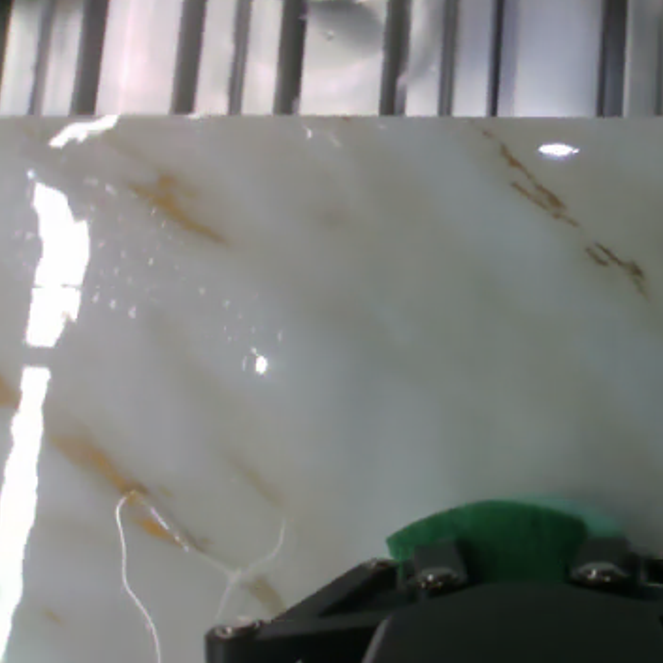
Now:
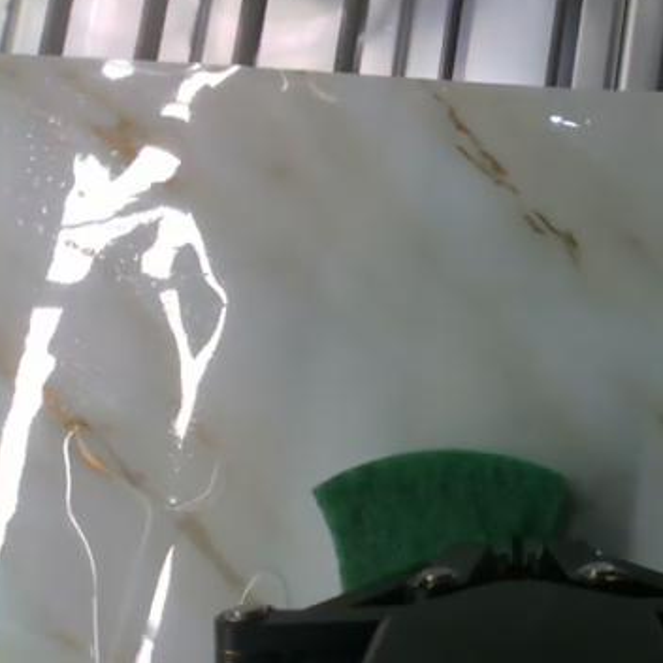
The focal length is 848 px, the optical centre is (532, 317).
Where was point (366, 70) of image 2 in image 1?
[412, 111]
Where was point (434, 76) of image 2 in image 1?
[482, 113]
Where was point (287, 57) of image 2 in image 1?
[329, 103]
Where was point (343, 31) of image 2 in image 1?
[385, 73]
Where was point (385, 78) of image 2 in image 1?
[432, 118]
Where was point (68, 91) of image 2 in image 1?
[103, 150]
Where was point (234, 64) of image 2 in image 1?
[275, 114]
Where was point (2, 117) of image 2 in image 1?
[36, 179]
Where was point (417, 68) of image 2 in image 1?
[463, 106]
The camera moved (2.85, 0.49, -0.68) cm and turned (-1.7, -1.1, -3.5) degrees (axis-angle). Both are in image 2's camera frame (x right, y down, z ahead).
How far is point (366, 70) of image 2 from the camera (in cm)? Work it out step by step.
Same point in image 1: (412, 111)
Lens distortion: small
Without the rotation = (412, 111) rotated by (1.7, 1.1, 3.5) degrees = (441, 78)
Shift in x = 441 - 366 = 75 px
Pixels from centre = 441 - 532 = -91 px
Depth = (focal length * move right - pixels from centre * move ahead) / shift = (848 * 2.85 - (-91) * (-0.68)) / 75 = (2416.8 - 61.88) / 75 = 2354.92 / 75 = 31.4 cm
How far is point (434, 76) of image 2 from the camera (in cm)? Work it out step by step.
Same point in image 1: (482, 113)
Lens distortion: small
Without the rotation = (482, 113) rotated by (1.7, 1.1, 3.5) degrees = (511, 84)
Shift in x = 511 - 434 = 77 px
Pixels from centre = 511 - 532 = -21 px
Depth = (focal length * move right - pixels from centre * move ahead) / shift = (848 * 2.85 - (-21) * (-0.68)) / 77 = (2416.8 - 14.28) / 77 = 2402.52 / 77 = 31.2 cm
